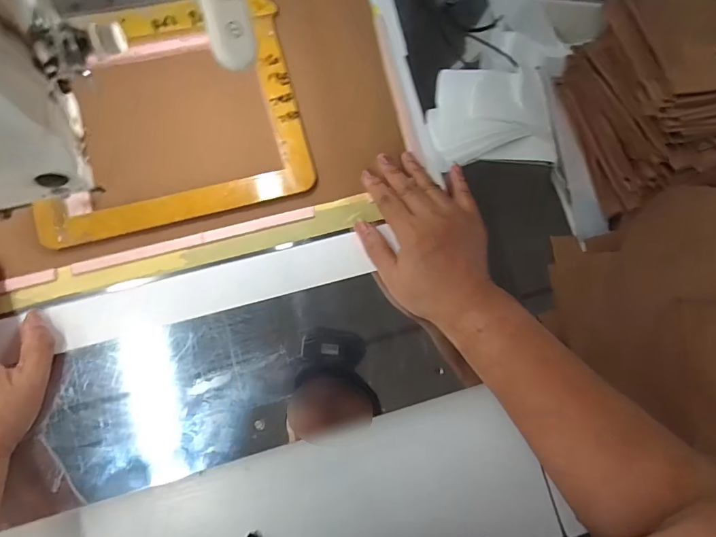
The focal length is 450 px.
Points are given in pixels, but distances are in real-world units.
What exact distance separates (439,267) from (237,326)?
0.588ft

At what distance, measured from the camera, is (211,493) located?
0.383m

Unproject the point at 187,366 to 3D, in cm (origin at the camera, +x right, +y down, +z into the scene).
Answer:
(-14.4, 8.3, 37.6)

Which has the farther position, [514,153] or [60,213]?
[514,153]

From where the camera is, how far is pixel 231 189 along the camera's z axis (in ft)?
1.298

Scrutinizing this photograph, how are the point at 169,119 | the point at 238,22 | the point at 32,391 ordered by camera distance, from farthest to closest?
the point at 169,119, the point at 32,391, the point at 238,22

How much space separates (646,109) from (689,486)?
0.934 ft

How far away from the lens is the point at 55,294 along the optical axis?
1.228ft

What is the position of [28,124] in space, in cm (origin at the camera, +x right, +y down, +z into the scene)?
(-16.3, -7.1, 22.1)

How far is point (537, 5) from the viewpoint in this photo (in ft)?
1.412

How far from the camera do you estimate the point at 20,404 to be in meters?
0.336

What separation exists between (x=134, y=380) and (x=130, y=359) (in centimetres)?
1.7

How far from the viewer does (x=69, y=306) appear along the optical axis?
375 millimetres

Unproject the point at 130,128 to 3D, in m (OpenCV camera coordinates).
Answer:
(-0.206, -0.127, 0.406)

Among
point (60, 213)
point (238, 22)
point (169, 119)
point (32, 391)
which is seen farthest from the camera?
point (169, 119)

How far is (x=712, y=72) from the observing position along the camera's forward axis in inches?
14.08

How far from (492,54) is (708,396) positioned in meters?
0.391

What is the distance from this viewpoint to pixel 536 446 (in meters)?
0.342

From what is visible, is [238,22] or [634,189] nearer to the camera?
[238,22]

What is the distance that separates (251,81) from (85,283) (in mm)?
240

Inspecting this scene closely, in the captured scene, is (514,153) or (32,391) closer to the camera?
(32,391)

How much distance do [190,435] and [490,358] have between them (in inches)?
9.92

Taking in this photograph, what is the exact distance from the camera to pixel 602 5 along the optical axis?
0.421 meters
